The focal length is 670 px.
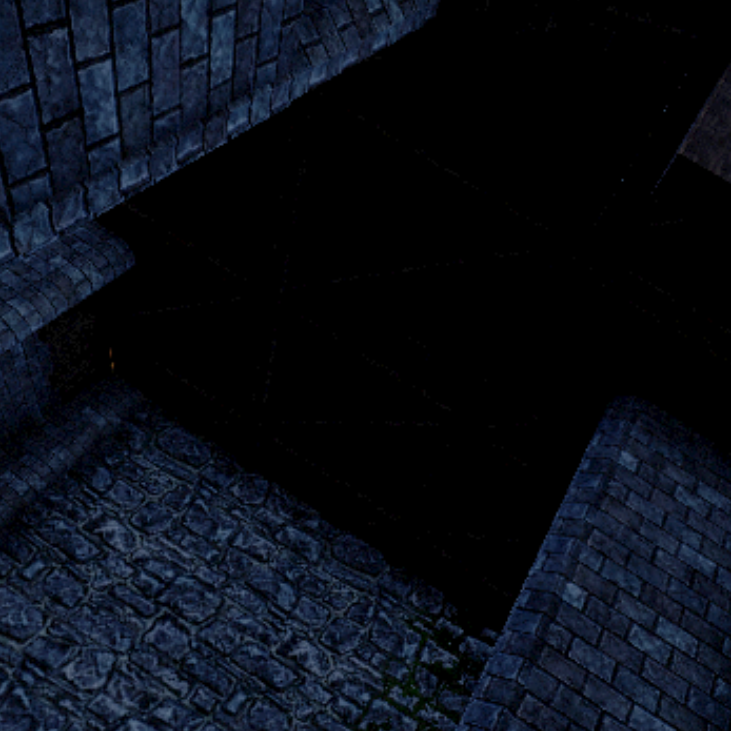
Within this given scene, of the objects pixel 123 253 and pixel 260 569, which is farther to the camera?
pixel 260 569

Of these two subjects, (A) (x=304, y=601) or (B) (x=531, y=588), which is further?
(A) (x=304, y=601)

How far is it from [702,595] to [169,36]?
5.32m

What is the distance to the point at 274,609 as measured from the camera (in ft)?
34.9

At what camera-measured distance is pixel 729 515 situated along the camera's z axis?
573 centimetres

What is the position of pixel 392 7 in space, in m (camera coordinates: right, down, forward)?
(0.23, -2.47, 4.75)

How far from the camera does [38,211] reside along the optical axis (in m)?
3.00

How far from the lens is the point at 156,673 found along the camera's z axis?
32.2 feet

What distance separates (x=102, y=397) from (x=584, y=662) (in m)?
9.53

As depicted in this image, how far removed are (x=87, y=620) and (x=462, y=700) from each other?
18.5ft

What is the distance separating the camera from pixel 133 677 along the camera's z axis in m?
9.75

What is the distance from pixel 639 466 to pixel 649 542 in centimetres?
75

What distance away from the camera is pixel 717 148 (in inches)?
113

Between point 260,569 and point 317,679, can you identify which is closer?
point 317,679

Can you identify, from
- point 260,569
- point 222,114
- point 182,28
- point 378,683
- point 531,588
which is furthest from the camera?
point 260,569

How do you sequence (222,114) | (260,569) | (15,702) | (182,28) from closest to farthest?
(182,28)
(222,114)
(15,702)
(260,569)

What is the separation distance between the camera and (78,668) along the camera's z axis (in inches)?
383

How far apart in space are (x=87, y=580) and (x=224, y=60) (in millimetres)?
9019

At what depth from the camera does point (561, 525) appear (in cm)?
552

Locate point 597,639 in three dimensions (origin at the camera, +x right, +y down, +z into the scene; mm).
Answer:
(1749, 2056, 4788)

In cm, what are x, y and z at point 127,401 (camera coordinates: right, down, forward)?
(-392, 64, 1207)

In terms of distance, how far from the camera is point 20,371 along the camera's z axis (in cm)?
1043

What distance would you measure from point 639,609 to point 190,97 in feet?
15.2
